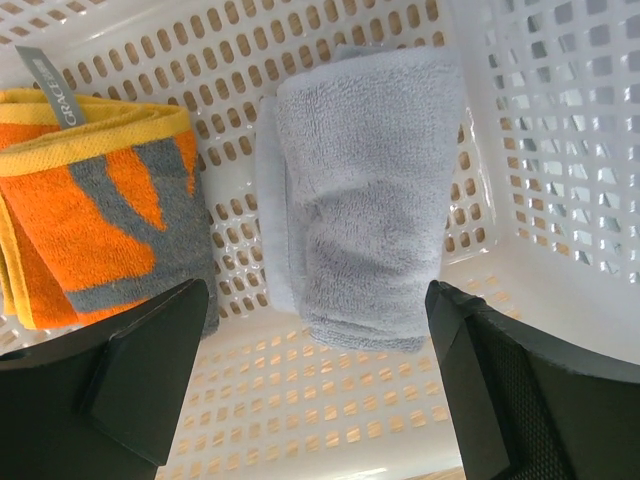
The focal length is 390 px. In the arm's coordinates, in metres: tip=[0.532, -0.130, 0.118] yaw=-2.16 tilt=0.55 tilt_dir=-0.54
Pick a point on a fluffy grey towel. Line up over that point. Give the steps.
Fluffy grey towel: pixel (356, 169)
Where the gripper would land: (318, 252)
Error right in the image ≈ 0.016 m
Error up in the image ≈ 0.039 m
Image right, in the arm's axes = (cos(yaw), sin(yaw)) = (cos(-2.16), sin(-2.16)) = (-0.556, -0.831)
Image up, in the arm's axes = (-sin(yaw), cos(yaw)) = (0.831, -0.556)
Move = error right × image right + error up × image up = 0.016 × (-0.556, -0.831) + 0.039 × (0.831, -0.556) = (0.024, -0.035) m
Target = tip + move = (0.532, -0.130) + (0.024, -0.035) = (0.556, -0.165) m
Length of the move = √(0.024² + (-0.035)²) = 0.042 m
Lined up before the move (within 0.02 m)? 0.042 ≥ 0.02, so no
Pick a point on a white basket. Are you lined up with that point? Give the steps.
White basket: pixel (543, 239)
Where the gripper would land: (318, 252)
Error right in the image ≈ 0.118 m
Error up in the image ≈ 0.000 m
Image right, in the arm's axes = (cos(yaw), sin(yaw)) = (cos(-2.16), sin(-2.16)) = (-0.556, -0.831)
Image up, in the arm's axes = (-sin(yaw), cos(yaw)) = (0.831, -0.556)
Move = error right × image right + error up × image up = 0.118 × (-0.556, -0.831) + 0.000 × (0.831, -0.556) = (-0.066, -0.098) m
Target = tip + move = (0.532, -0.130) + (-0.066, -0.098) = (0.466, -0.228) m
Length of the move = √((-0.066)² + (-0.098)²) = 0.118 m
Lined up (within 0.02 m)? 0.118 ≥ 0.02, so no
